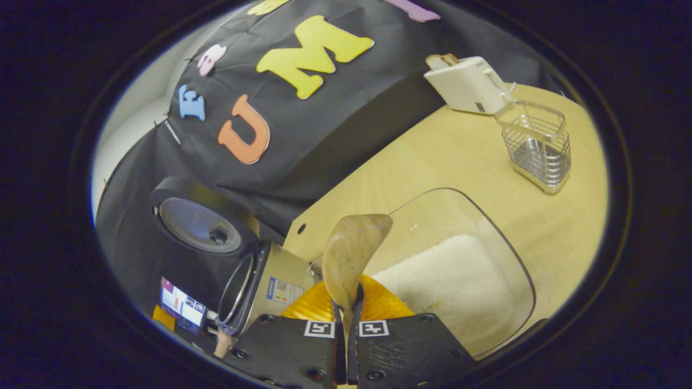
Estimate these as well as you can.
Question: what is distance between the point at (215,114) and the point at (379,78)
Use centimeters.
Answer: 74.1 cm

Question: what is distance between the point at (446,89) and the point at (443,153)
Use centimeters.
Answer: 22.1 cm

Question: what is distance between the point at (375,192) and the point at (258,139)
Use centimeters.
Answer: 55.7 cm

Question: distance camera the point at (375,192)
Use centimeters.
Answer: 46.8 cm

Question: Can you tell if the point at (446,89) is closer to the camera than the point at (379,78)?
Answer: yes

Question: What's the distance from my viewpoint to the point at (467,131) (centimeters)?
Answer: 32.9 cm

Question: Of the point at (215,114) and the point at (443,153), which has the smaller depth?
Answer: the point at (443,153)

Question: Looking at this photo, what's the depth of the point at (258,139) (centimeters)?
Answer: 63.9 cm

